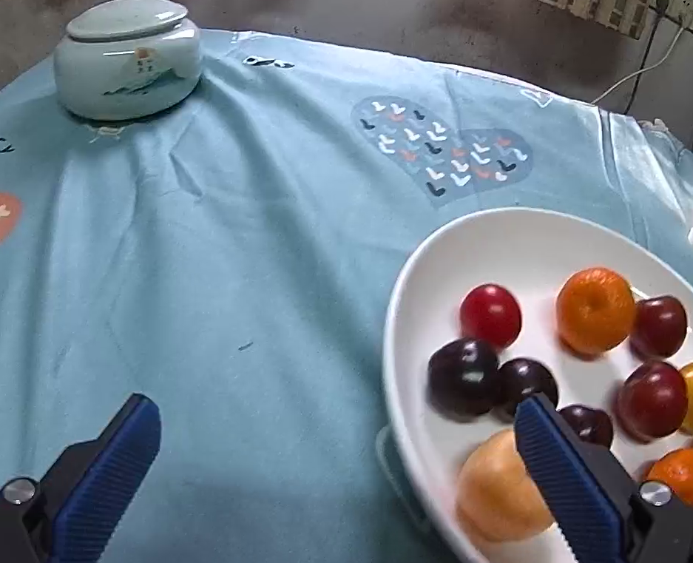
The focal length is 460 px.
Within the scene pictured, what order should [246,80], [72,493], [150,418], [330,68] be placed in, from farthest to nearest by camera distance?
1. [330,68]
2. [246,80]
3. [150,418]
4. [72,493]

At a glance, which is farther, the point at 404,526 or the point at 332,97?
the point at 332,97

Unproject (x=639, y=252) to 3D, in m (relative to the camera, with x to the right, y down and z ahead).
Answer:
(0.205, -0.019, 0.270)

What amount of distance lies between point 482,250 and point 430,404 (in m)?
0.10

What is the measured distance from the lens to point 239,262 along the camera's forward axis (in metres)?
0.24

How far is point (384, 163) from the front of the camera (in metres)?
0.34

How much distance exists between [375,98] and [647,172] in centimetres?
33.6

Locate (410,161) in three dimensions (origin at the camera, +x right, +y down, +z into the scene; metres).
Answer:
(0.050, -0.094, 0.346)

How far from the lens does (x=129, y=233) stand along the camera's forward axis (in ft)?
0.79

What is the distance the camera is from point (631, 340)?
236 mm

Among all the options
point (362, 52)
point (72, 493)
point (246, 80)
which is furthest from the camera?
point (362, 52)

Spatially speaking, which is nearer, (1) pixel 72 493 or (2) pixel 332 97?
(1) pixel 72 493

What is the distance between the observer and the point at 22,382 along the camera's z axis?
0.540ft

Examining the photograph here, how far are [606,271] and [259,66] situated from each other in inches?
14.07

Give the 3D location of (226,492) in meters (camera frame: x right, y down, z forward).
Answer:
(-0.046, 0.082, 0.159)

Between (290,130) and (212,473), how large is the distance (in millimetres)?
267

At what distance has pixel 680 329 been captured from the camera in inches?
8.48

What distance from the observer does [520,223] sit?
0.872 feet

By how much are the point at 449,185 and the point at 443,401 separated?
0.663 feet

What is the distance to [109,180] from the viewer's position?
270mm

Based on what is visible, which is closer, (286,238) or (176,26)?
(286,238)

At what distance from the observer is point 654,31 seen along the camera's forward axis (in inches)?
31.90

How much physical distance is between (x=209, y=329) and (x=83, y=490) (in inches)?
5.63
